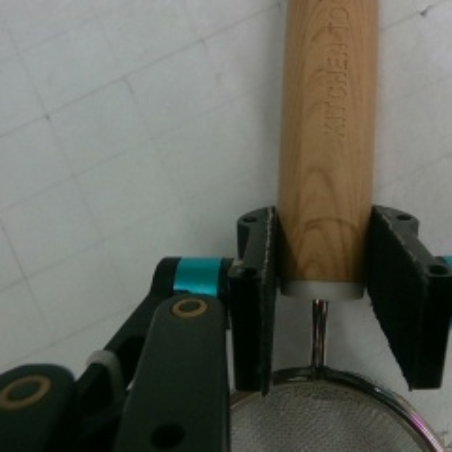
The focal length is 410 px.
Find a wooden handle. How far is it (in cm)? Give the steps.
Pixel: (332, 25)
Opposite edges: (280, 146), (372, 150)
Apparent span = sqrt((372 - 280)**2 + (150 - 146)**2) = 92 px
Physical span ~ 2.0 cm
Depth = focal length * physical span / apparent span = 410 * 2.0 / 92 = 8.9 cm
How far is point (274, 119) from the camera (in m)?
0.113
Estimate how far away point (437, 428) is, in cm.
10.4
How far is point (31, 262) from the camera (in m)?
0.113
